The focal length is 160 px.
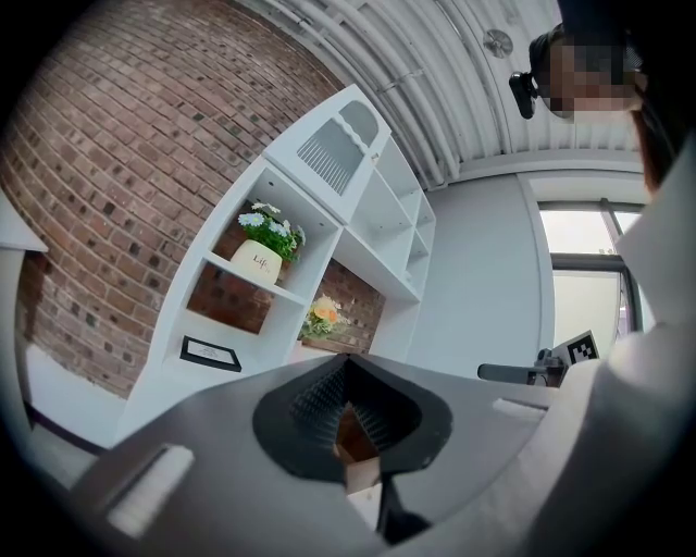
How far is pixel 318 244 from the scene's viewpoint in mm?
513

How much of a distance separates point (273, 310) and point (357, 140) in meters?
0.67

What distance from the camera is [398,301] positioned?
3.364ft

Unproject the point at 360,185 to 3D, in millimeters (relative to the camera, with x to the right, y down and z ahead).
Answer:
(44, -304, 517)

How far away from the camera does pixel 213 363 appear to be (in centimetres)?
29.8

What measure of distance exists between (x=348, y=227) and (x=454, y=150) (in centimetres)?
186.7

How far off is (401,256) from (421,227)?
0.52m

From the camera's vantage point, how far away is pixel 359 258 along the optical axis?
682 millimetres

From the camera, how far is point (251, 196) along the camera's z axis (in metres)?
0.46

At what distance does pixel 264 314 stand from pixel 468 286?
131.0 centimetres

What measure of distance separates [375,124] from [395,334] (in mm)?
1115

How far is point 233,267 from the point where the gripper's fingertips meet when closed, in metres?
0.31

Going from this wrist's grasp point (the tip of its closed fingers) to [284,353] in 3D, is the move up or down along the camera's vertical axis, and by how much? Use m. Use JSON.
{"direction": "down", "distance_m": 0.146}

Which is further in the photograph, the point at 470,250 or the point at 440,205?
the point at 440,205

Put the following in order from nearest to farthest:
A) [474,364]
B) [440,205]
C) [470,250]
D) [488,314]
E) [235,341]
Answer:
1. [235,341]
2. [474,364]
3. [488,314]
4. [470,250]
5. [440,205]

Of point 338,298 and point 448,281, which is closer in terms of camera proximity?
point 338,298

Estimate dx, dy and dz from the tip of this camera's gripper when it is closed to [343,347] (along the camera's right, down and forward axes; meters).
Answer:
(-0.035, 0.392, 0.843)

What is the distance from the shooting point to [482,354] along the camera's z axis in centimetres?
80.6

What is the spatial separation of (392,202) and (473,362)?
108.1cm

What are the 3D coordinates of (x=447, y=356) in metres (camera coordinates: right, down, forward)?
(0.675, 0.552, 0.944)

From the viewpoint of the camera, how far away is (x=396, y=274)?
2.378ft

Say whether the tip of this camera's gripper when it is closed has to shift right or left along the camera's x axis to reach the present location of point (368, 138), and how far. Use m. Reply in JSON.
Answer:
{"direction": "right", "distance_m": 0.076}

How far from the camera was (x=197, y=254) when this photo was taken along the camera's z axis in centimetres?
24.6

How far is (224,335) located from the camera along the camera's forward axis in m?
0.44

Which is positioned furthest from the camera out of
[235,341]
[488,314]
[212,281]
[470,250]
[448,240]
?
[448,240]

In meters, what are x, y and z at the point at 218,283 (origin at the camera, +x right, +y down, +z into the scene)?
(-0.470, 0.031, 0.506)
